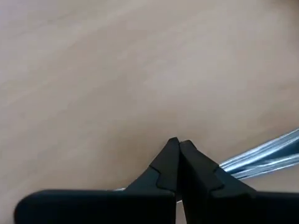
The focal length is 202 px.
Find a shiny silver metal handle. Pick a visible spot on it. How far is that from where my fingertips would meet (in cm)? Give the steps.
Where the fingertips would meet: pixel (177, 147), depth ≈ 10.9 cm
Shiny silver metal handle: pixel (281, 149), depth ≈ 11.4 cm
Ahead = object depth - fingertip depth = 11.4 - 10.9 = 0.5 cm
Right of the fingertips ≈ 6.0 cm
Down from the fingertips ≈ 0.2 cm
Total distance = sqrt(ahead^2 + right^2 + down^2) = sqrt(0.5^2 + 6.0^2 + 0.2^2) = 6.0 cm
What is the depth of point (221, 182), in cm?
6.2
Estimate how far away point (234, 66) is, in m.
0.121
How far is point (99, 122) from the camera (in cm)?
11.5
